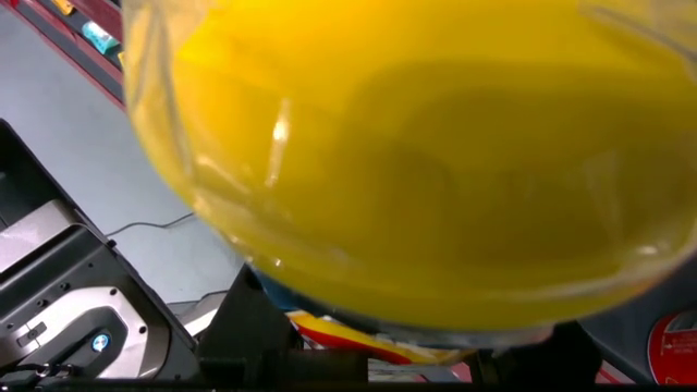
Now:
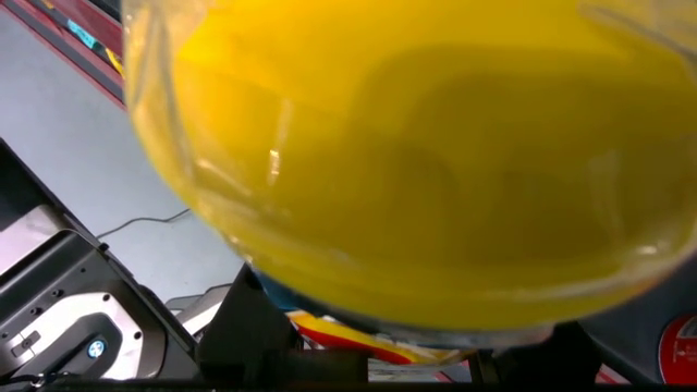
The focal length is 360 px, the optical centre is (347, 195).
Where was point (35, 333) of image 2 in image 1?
[41, 325]
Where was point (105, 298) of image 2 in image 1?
[112, 293]
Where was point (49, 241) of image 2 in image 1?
[59, 235]
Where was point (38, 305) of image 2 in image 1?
[45, 297]
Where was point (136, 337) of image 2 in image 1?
[141, 331]
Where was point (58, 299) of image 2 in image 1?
[65, 293]
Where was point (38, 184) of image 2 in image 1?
[49, 178]
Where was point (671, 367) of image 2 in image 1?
[659, 360]
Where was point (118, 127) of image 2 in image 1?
[121, 132]
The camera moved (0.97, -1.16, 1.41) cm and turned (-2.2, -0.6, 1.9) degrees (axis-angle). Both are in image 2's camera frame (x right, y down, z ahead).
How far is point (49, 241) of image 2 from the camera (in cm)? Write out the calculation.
Same point in image 1: (59, 235)
Lens distortion: small
Corrected for the turn = (59, 235) rotated by (2.2, 0.6, -1.9) degrees = (67, 230)
Parallax in x = 67 − 49 = 18 px
Pixels from centre = 67 − 347 = -280 px
Depth = (focal length × move right − pixels from centre × move ahead) / parallax = (360 × 0.97 − (-280) × 1.41) / 18 = (349.2 − (-394.8)) / 18 = 744 / 18 = 41.3 cm
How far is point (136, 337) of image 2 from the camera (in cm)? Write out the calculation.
Same point in image 1: (141, 331)
Lens distortion: small
Corrected for the turn = (141, 331) rotated by (2.2, 0.6, -1.9) degrees = (153, 321)
Parallax in x = 153 − 136 = 17 px
Pixels from centre = 153 − 347 = -194 px
Depth = (focal length × move right − pixels from centre × move ahead) / parallax = (360 × 0.97 − (-194) × 1.41) / 17 = (349.2 − (-273.54)) / 17 = 622.74 / 17 = 36.6 cm
